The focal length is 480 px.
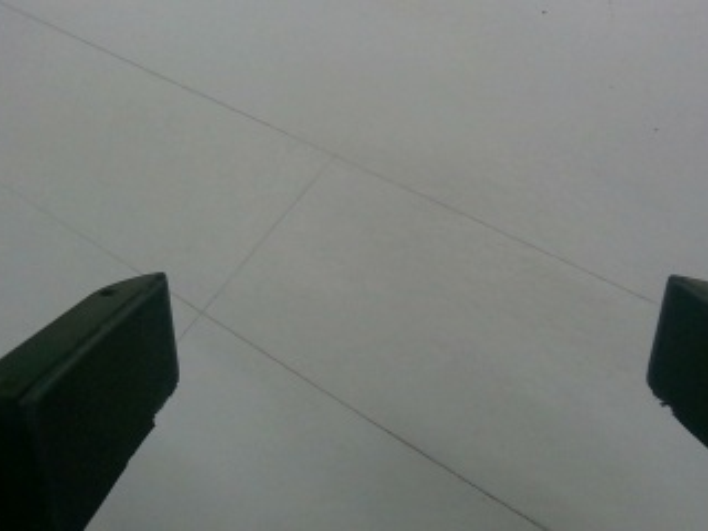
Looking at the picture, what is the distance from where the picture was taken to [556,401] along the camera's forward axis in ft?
0.542

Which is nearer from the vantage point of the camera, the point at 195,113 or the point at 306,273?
the point at 306,273

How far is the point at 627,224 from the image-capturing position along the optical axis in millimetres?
197

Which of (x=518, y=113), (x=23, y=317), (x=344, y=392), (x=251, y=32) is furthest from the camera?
(x=251, y=32)

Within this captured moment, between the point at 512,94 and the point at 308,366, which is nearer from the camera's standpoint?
the point at 308,366

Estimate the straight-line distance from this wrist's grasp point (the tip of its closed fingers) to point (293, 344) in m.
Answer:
0.081

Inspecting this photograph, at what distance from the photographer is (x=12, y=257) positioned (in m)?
0.208

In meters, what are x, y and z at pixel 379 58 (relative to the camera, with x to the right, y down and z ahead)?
(0.014, -0.110, 0.255)

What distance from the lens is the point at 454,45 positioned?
257mm

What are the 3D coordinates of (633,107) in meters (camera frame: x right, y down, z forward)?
(0.136, -0.077, 0.228)

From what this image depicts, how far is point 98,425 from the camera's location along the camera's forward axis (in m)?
0.068

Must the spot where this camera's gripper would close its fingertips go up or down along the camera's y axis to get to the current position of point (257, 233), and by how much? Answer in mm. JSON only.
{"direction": "up", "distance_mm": 20}

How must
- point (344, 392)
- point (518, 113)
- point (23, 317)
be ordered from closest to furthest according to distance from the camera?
point (344, 392)
point (23, 317)
point (518, 113)

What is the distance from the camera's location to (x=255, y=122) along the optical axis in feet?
0.779

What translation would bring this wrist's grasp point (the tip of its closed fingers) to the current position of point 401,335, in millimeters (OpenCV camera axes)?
(6, 20, 68)

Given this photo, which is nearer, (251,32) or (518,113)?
(518,113)

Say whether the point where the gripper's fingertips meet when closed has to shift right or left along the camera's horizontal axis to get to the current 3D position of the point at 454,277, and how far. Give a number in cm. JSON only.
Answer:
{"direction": "right", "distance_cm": 2.8}

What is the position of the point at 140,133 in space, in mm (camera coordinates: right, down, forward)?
(-105, -65, 239)

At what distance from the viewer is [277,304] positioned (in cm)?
18.9

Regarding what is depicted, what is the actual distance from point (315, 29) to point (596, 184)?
0.566 feet

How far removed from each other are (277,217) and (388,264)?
5.3cm

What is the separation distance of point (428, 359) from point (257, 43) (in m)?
0.200

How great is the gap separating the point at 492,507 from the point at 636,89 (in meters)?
0.208

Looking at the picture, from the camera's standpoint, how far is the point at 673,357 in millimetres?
86

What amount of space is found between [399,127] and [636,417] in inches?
6.14

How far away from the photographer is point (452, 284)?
0.189 meters

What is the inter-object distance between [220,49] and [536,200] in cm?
18.8
